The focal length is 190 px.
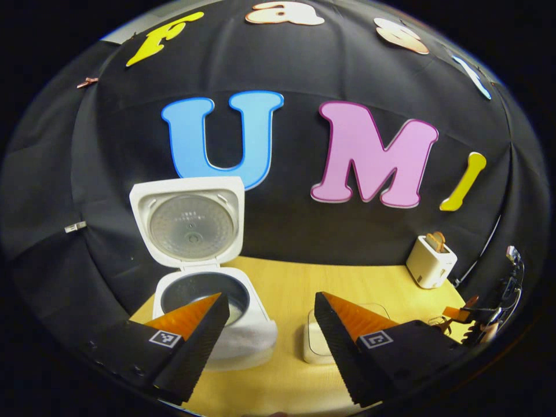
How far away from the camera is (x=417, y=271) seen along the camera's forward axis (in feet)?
1.84

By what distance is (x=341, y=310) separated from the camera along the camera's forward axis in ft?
0.34

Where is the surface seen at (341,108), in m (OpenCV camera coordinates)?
(0.152, -0.270, 0.361)

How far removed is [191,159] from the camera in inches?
18.42

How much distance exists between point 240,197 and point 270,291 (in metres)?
0.38

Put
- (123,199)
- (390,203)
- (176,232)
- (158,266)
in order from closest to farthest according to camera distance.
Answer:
(176,232) → (390,203) → (123,199) → (158,266)

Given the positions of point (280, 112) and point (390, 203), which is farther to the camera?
point (390, 203)

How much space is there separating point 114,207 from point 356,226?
0.91 metres

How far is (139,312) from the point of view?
1.162ft

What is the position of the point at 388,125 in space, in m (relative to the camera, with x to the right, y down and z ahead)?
(0.281, -0.239, 0.366)

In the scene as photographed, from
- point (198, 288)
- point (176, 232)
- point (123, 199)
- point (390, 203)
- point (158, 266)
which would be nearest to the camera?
point (176, 232)

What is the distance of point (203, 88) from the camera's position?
0.36 meters

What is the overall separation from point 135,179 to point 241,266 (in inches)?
21.58

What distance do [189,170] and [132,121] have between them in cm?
30.6

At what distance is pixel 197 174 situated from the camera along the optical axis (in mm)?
490

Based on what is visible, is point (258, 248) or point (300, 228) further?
point (258, 248)

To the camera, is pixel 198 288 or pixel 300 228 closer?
pixel 198 288

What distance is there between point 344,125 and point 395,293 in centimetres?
65.7

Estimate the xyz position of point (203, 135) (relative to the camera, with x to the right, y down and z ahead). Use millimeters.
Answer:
(-196, -223, 432)

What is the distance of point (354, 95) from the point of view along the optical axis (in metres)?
0.34

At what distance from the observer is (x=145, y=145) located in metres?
0.45

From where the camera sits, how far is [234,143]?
443 mm

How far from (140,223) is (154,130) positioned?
1.085ft
